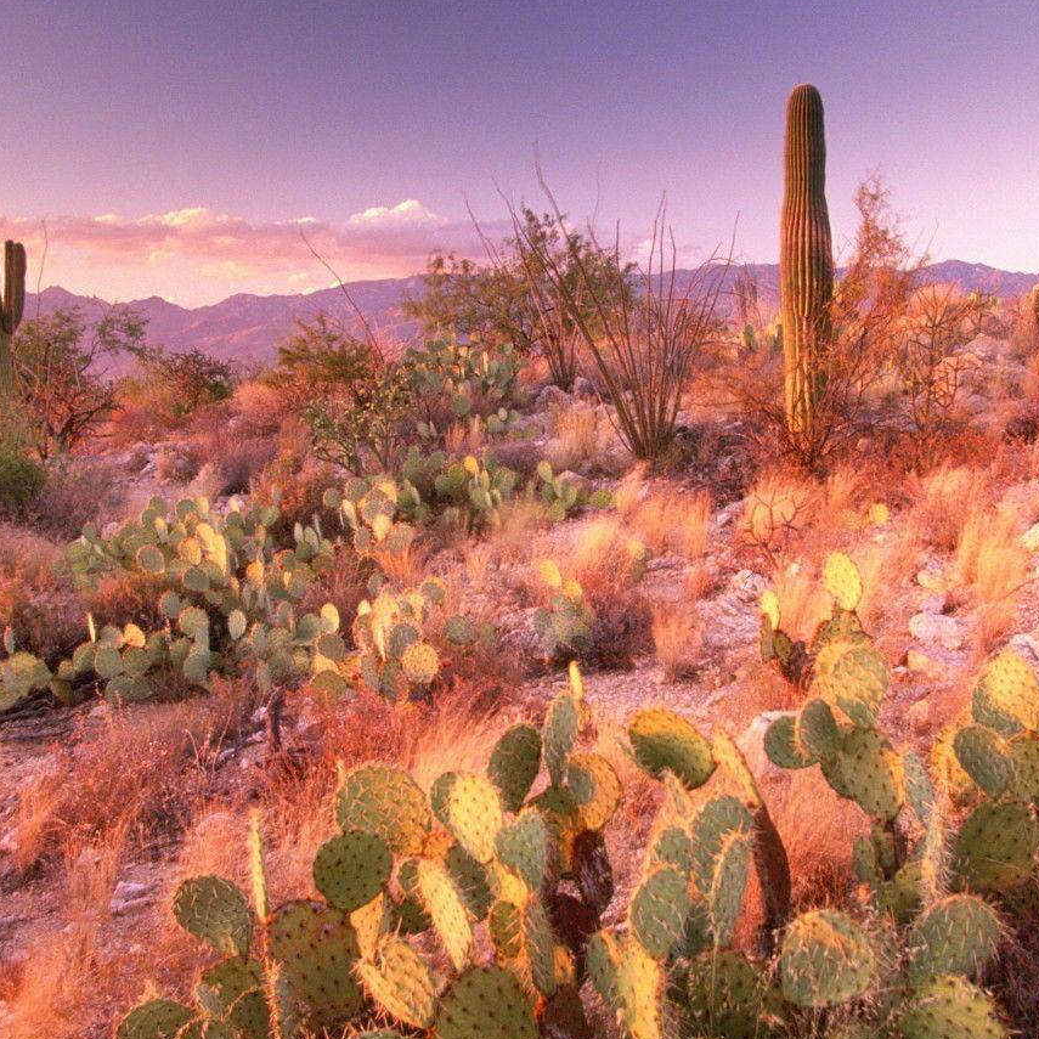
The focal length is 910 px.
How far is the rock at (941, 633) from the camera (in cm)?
466.0
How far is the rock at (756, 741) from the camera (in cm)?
352.5
